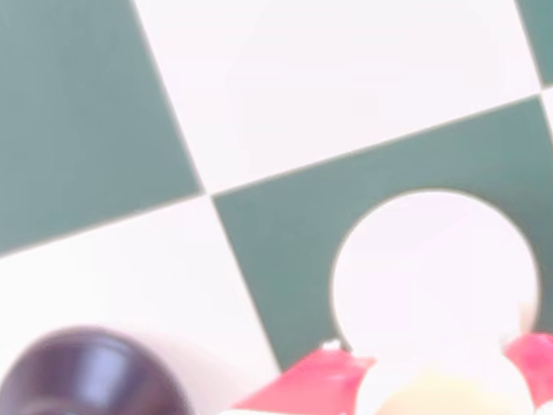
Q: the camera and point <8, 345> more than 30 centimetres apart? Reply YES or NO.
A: NO.
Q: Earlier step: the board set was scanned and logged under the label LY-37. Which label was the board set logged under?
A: LY-37
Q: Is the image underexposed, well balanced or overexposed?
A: Overexposed
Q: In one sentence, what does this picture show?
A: A close-up from above of a green and white checkered board with a dark round piece at the lower left and a pale round piece at the lower right, next to the red parts of what looks like a gripper.
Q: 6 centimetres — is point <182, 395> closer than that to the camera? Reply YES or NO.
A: NO.
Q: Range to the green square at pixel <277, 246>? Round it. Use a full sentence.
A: In camera coordinates, the green square at pixel <277, 246> has a depth of 13 centimetres.
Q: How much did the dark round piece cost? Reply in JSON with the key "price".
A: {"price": "can't tell from the photo"}
